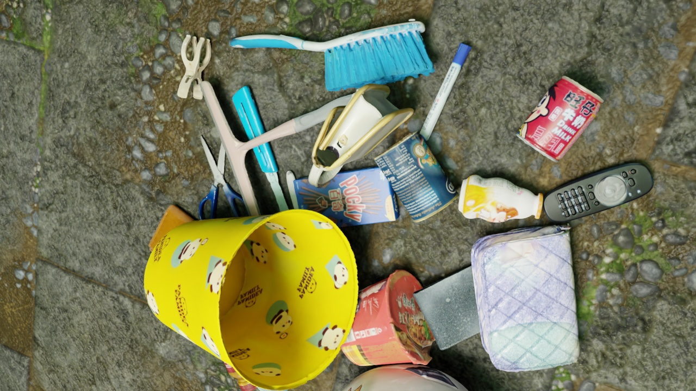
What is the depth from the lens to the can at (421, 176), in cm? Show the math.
Edges: (396, 143), (439, 211)
Actual span across the view ≈ 11.5 cm
Span in the image = √((439 − 396)² + (211 − 143)²) = 80 px
Focal length ≈ 500 px
Depth = focal length × actual span ÷ span in the image = 500 × 11.5 ÷ 80 = 71.9 cm
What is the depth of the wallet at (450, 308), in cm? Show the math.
Edges: (441, 279), (469, 337)
Actual span across the view ≈ 9.6 cm
Span in the image = √((469 − 441)² + (337 − 279)²) = 64 px
Depth = focal length × actual span ÷ span in the image = 500 × 9.6 ÷ 64 = 75.0 cm
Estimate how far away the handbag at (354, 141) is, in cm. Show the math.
Edges: (313, 185), (409, 108)
Actual span across the view ≈ 17.0 cm
Span in the image = √((409 − 313)² + (185 − 108)²) = 123 px
Depth = focal length × actual span ÷ span in the image = 500 × 17.0 ÷ 123 = 69.1 cm
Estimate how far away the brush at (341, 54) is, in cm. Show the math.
Edges: (229, 44), (424, 26)
Actual span across the view ≈ 28.6 cm
Span in the image = √((424 − 229)² + (44 − 26)²) = 196 px
Depth = focal length × actual span ÷ span in the image = 500 × 28.6 ÷ 196 = 73.0 cm
